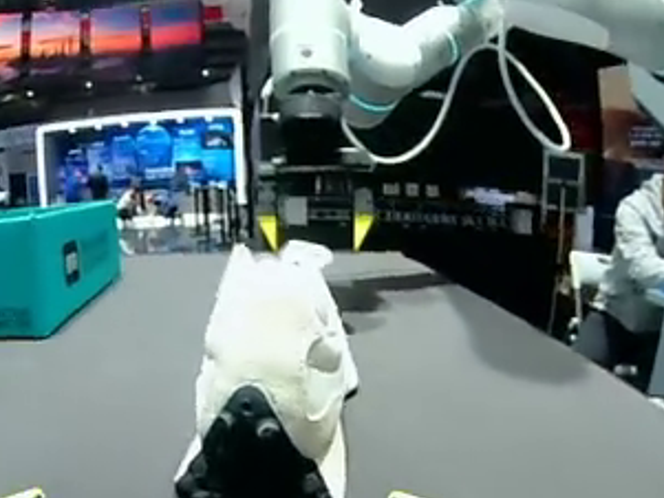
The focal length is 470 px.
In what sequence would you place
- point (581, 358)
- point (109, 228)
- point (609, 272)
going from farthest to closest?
point (609, 272) > point (109, 228) > point (581, 358)

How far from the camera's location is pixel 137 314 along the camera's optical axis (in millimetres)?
570

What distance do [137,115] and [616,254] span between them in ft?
16.382

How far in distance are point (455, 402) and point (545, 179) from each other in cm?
234.4

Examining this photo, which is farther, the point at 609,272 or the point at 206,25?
the point at 206,25

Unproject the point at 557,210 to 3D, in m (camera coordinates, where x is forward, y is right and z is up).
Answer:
(2.383, 1.253, 0.257)

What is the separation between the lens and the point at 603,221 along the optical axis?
3.676 m

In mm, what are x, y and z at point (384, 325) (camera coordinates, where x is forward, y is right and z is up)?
(563, 65, -90)

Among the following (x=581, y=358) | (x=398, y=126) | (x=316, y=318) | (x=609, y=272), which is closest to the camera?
(x=316, y=318)

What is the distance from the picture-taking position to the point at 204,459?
20.2cm

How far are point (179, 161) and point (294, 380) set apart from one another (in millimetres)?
5523

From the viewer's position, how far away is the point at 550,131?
3144mm

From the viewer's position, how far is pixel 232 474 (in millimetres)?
190

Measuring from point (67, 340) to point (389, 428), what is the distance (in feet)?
1.197

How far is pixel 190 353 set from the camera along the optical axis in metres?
0.435

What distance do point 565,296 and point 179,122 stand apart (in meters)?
4.527

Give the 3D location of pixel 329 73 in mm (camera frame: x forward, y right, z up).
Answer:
(524, 4, 206)

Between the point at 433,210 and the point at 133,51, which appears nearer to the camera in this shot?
the point at 433,210

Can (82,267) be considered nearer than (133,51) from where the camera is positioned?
Yes

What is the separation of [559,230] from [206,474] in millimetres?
2753

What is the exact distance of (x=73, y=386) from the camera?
34.1 cm

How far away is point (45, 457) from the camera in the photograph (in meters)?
0.232

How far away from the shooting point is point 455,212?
9.167 ft
